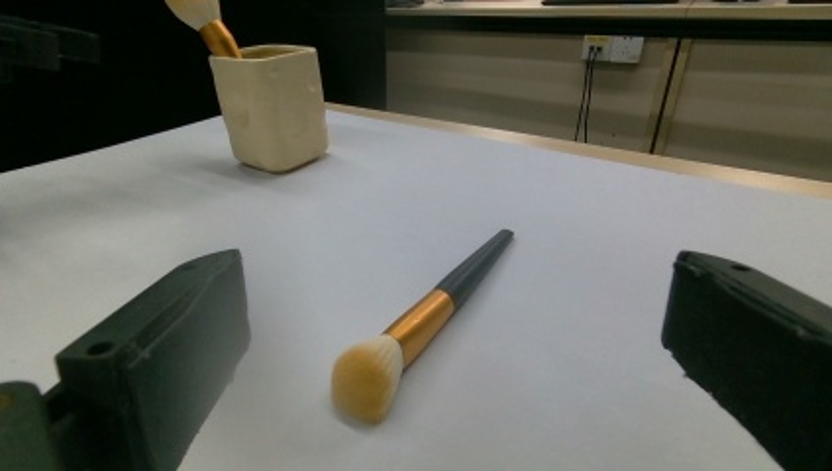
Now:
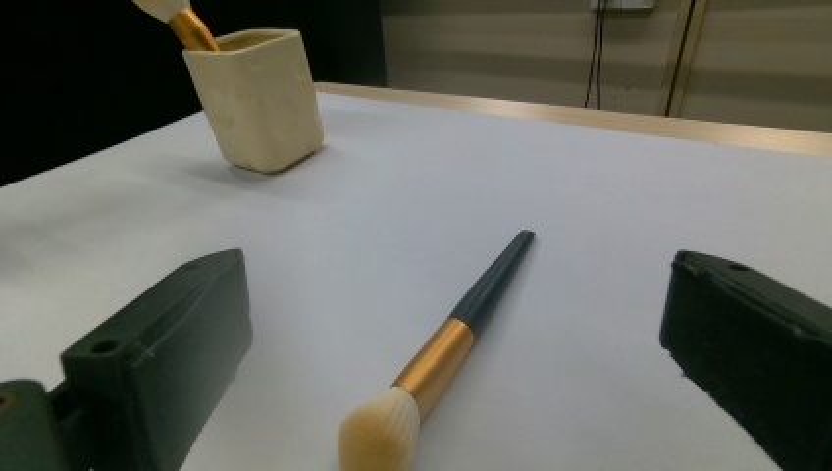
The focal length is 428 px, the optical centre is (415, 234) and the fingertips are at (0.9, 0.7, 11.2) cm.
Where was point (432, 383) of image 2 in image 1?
[415, 339]
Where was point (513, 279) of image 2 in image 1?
[493, 266]
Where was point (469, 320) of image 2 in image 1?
[452, 293]
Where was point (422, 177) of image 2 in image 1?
[417, 184]
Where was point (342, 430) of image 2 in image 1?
[336, 365]
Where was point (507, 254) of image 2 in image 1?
[487, 246]
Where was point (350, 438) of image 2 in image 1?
[342, 369]
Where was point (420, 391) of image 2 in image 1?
[405, 341]
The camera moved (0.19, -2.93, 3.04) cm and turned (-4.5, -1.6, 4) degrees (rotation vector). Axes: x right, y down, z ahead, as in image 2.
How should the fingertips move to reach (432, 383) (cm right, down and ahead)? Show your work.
Match in image 1: (415, 339)
Lens distortion: small
With the camera's turn undone = (415, 339) rotated by (4.5, 1.6, -4) degrees = (433, 303)
Shift in y = 303 - 383 = -80 px
Pixels from centre = 303 - 234 = 69 px
Depth = (focal length * move down - pixels from centre * move ahead) / shift = (428 * (-2.93) - 69 * 3.04) / (-80) = (-1254.04 - 209.76) / (-80) = -1463.8 / (-80) = 18.3 cm
Right of the camera = (x - centre x) * depth / focal length = (432 - 415) * 18.3 / 428 = 0.7 cm
Down from the camera = (y - centre y) * depth / focal length = (383 - 234) * 18.3 / 428 = 6.4 cm
Offset = (right, down, depth) - fingertips = (0.7, 6.4, 18.3) - (0.9, 0.7, 11.2) = (-0.2, 5.7, 7.1) cm
Would closing now pinch that exact spot? no
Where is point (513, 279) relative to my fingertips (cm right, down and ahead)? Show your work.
Match in image 1: (493, 266)
Lens distortion: small
With the camera's turn undone = (493, 266) rotated by (4.5, 1.6, -4) degrees = (506, 226)
Shift in y = 226 - 279 = -53 px
Pixels from centre = 226 - 234 = -8 px
Depth = (focal length * move down - pixels from centre * move ahead) / shift = (428 * (-2.93) - (-8) * 3.04) / (-53) = (-1254.04 - (-24.32)) / (-53) = -1229.72 / (-53) = 23.2 cm
Right of the camera = (x - centre x) * depth / focal length = (513 - 415) * 23.2 / 428 = 5.3 cm
Down from the camera = (y - centre y) * depth / focal length = (279 - 234) * 23.2 / 428 = 2.4 cm
Offset = (right, down, depth) - fingertips = (5.3, 2.4, 23.2) - (0.9, 0.7, 11.2) = (4.4, 1.7, 12.0) cm
Would closing now pinch that exact spot? no
